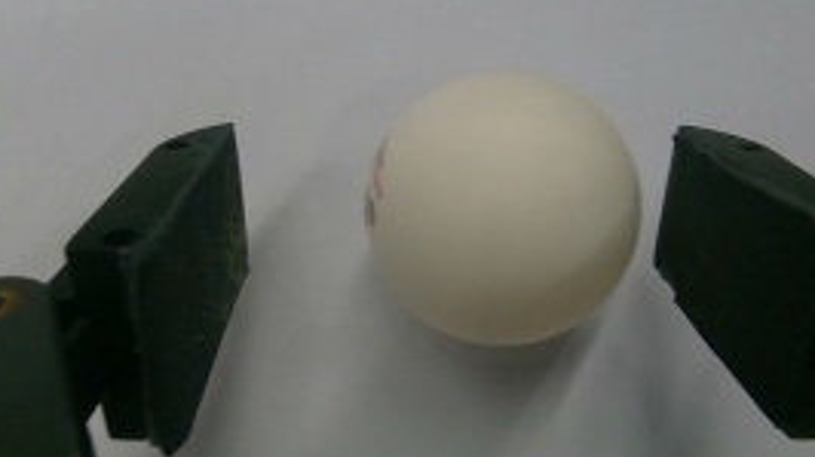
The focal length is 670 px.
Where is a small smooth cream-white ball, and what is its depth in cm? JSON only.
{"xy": [504, 191], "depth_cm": 7.9}
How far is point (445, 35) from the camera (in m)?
0.139
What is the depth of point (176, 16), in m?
0.132
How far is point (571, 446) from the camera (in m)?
0.104
